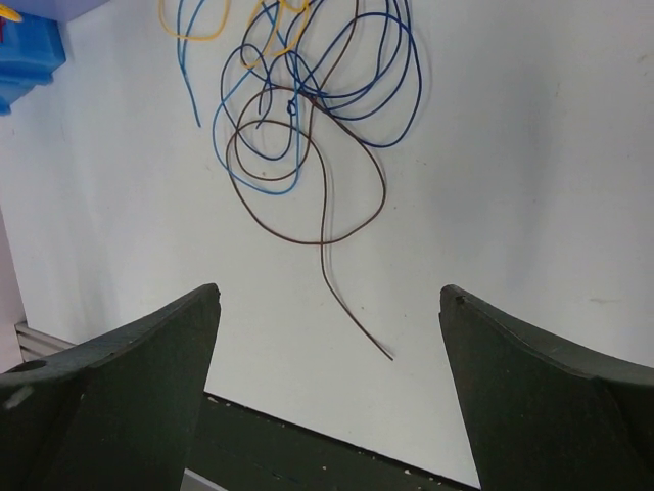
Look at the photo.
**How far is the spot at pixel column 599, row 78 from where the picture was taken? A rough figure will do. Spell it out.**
twenty-two centimetres

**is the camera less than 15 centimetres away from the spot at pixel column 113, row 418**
yep

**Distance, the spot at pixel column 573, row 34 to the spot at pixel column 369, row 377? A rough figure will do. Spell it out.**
twenty-eight centimetres

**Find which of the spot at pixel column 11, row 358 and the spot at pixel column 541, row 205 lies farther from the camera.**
the spot at pixel column 11, row 358

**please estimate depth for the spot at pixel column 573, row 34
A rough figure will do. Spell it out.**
twenty-two centimetres

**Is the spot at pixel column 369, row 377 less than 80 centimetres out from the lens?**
yep

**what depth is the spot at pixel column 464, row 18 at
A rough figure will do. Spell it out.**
twenty-four centimetres

